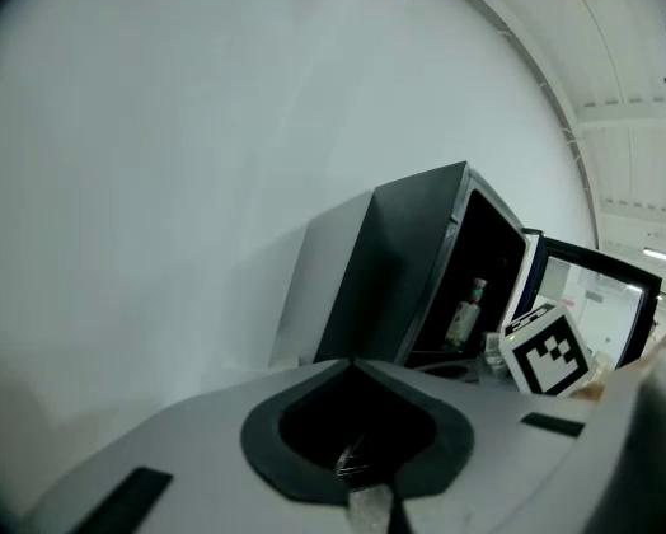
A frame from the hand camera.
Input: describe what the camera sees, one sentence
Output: A dark box-shaped cabinet stands open against a white wall with a bottle in it, and a white cube with a black pattern sits near its open door.
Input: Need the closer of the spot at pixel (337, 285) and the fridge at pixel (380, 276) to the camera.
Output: the fridge at pixel (380, 276)
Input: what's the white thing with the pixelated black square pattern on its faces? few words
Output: A fiducial marker cube
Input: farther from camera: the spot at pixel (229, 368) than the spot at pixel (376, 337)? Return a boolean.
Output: true
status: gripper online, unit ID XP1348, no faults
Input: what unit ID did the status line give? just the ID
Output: XP1348
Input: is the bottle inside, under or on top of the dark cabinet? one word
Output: Inside
